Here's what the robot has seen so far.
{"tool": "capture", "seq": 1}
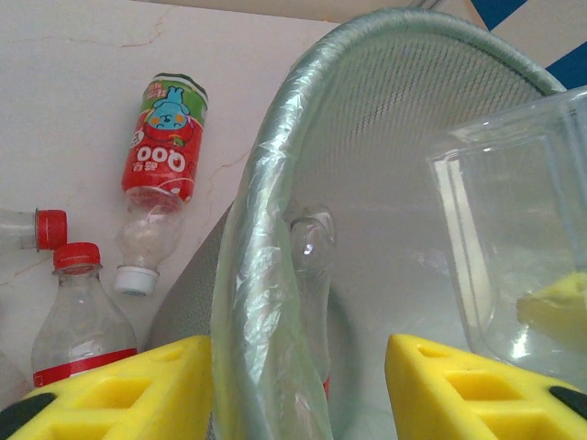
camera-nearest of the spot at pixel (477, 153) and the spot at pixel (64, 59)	The spot at pixel (477, 153)
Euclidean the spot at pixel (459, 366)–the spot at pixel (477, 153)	168mm
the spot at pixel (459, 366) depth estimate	72mm
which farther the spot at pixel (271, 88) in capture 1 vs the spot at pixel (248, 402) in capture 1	The spot at pixel (271, 88) in capture 1
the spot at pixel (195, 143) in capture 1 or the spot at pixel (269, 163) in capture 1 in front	The spot at pixel (269, 163) in capture 1
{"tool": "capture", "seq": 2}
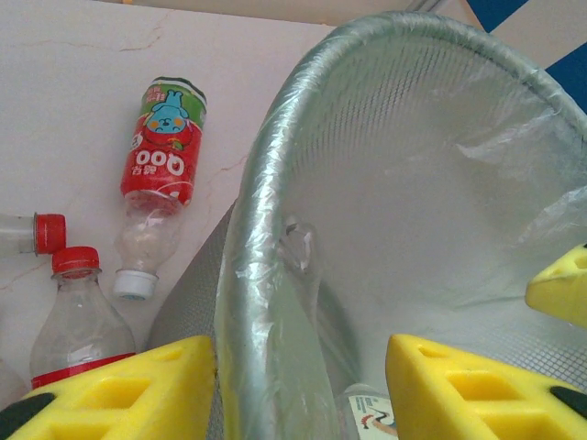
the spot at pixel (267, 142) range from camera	86mm
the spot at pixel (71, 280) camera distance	259mm
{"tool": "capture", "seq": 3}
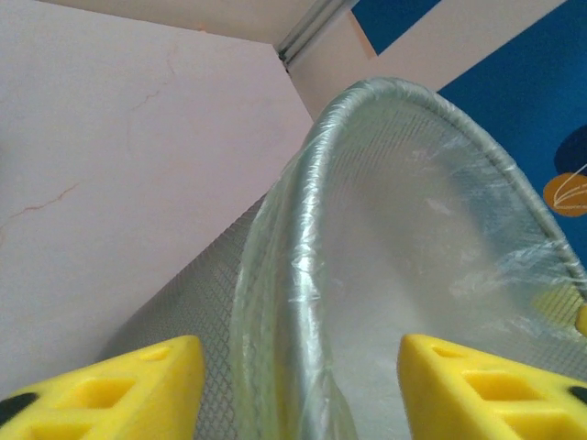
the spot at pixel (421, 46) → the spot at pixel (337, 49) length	155mm
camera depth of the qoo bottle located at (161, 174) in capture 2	298mm
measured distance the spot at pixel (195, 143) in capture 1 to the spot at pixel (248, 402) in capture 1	296mm
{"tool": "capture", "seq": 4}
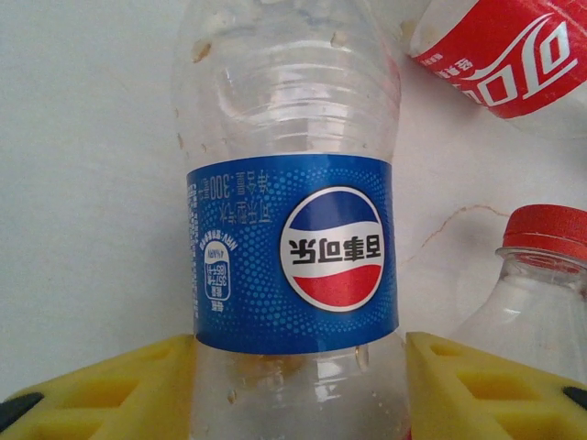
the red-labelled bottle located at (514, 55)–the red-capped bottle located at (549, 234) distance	60mm
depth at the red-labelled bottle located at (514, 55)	115mm
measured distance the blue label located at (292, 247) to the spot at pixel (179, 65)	90mm
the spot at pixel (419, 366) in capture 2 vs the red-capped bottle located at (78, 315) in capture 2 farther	The red-capped bottle located at (78, 315) in capture 2
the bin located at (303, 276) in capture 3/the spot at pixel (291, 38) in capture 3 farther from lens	The spot at pixel (291, 38) in capture 3
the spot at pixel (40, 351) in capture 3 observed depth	259mm
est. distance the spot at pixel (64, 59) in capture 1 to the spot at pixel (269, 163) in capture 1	380mm
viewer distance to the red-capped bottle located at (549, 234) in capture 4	119mm
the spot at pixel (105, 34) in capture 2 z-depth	388mm
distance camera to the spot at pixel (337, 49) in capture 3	656mm
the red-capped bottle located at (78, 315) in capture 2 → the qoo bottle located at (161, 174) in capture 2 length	122mm
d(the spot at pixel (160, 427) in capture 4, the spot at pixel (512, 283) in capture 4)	119mm
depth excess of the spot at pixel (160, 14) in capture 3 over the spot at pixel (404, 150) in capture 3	285mm
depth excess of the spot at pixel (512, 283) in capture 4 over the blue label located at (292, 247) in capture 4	48mm
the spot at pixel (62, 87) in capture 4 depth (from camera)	120mm
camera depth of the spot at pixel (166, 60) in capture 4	129mm
